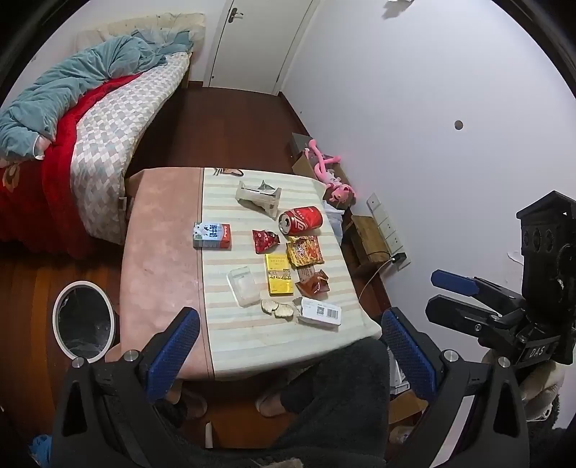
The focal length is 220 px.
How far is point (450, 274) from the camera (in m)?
0.187
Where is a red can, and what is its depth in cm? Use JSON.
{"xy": [292, 221], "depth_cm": 55.5}
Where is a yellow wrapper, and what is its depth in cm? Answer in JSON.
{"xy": [279, 277], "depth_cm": 50.8}
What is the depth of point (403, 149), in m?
0.965
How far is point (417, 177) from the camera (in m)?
0.910
